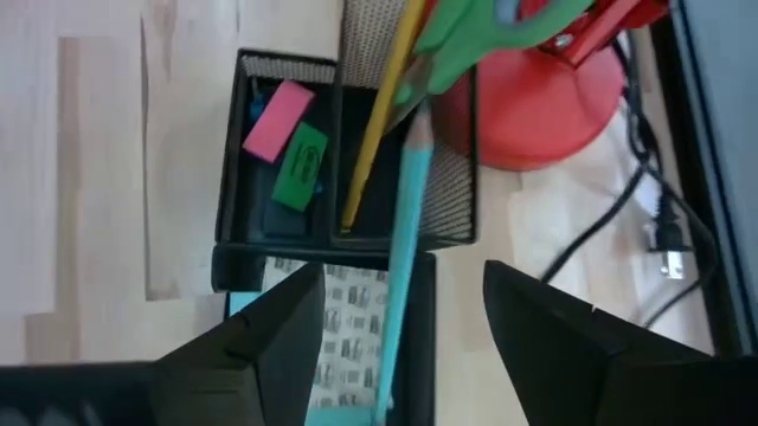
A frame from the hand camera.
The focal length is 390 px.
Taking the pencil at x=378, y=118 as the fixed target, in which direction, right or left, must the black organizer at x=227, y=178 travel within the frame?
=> right
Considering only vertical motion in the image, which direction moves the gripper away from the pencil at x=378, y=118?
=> down
